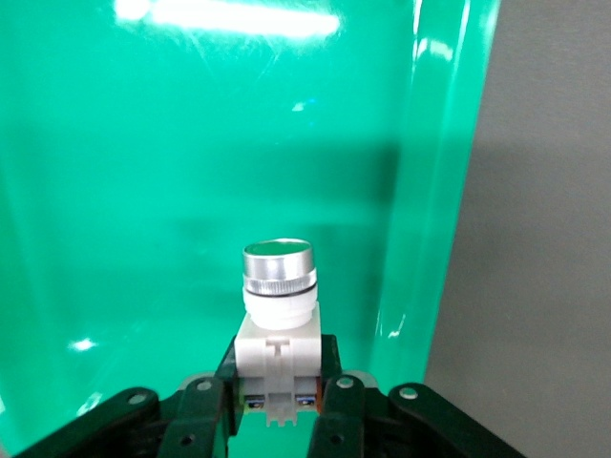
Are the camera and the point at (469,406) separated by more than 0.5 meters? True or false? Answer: False.
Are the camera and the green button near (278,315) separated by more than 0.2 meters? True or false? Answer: False.
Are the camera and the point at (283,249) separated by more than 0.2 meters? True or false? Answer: False.
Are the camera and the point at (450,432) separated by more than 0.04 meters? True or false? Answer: True.
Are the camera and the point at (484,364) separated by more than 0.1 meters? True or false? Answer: True.
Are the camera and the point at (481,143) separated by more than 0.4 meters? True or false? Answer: False.
